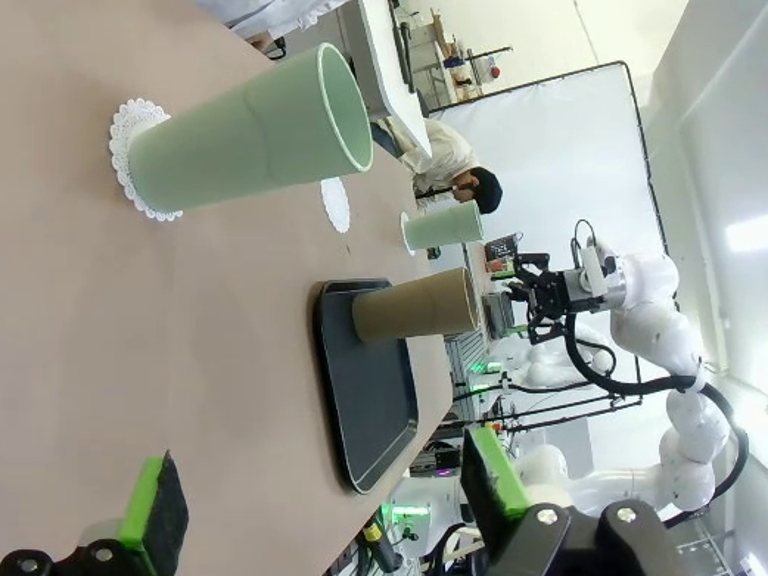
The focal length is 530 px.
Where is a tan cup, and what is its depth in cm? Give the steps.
Location: (434, 304)
Edges: (409, 283), (419, 335)
Apparent size = sqrt((419 - 409)^2 + (335 - 283)^2) = 53 px
Real size: about 6.9 cm
Depth = focal length * real size / apparent size = 530 * 6.9 / 53 = 69.0 cm
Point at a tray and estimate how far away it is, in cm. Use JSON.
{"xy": [364, 376], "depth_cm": 69.8}
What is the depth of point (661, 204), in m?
3.480
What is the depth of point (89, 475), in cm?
27.0
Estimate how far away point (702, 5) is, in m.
2.315
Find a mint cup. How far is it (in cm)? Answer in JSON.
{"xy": [289, 127], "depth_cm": 30.7}
